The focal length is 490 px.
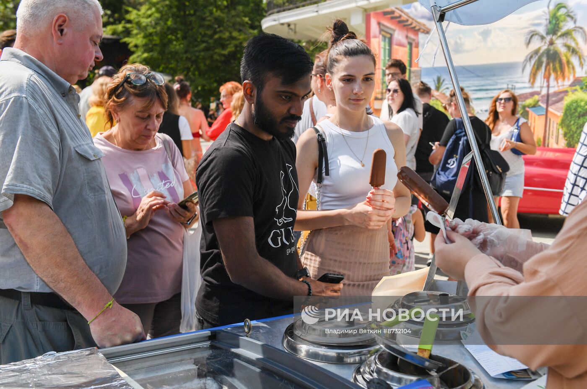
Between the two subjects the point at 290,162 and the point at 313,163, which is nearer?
the point at 290,162

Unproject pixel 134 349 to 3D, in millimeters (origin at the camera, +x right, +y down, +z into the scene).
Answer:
(-422, 412, 1311)

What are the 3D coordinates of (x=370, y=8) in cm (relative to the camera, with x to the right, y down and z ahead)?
(216, -524, 1395)

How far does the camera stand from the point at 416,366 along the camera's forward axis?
1.09m

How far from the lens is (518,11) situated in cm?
782

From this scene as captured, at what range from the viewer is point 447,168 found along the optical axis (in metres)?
4.66

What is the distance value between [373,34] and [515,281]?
12.9 m

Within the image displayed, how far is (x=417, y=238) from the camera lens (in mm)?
4859

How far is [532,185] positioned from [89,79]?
21731mm

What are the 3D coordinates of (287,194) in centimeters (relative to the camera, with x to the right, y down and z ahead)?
(-2, 0, 191)

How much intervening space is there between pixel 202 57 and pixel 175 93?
59.6 ft

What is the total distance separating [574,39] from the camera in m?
7.27

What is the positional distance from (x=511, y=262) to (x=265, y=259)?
810 millimetres

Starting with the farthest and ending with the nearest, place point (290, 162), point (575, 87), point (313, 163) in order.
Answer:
1. point (575, 87)
2. point (313, 163)
3. point (290, 162)

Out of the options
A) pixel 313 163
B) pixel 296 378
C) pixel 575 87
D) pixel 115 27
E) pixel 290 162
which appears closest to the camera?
pixel 296 378

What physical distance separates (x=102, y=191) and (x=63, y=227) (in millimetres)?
219

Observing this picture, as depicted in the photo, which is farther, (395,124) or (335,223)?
(395,124)

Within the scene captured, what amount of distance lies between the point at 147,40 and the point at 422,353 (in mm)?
23764

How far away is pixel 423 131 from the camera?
18.0 feet

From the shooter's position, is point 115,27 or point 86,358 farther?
point 115,27

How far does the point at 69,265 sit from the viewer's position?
146cm

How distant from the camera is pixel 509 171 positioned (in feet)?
17.5

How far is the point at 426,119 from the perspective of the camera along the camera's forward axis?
5590 millimetres
